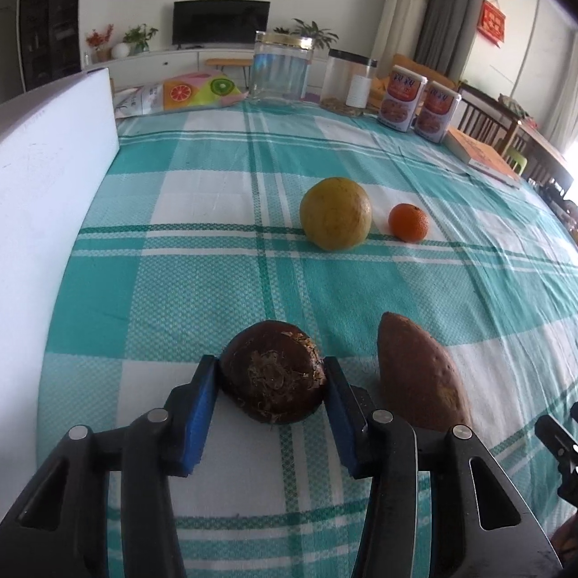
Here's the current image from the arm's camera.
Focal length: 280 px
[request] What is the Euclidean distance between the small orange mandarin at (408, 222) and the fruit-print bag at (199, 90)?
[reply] 329 mm
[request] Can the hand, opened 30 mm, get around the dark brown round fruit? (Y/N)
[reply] N
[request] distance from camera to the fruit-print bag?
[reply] 309 mm
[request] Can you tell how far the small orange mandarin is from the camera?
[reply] 193 mm
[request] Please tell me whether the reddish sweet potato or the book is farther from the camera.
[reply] The book
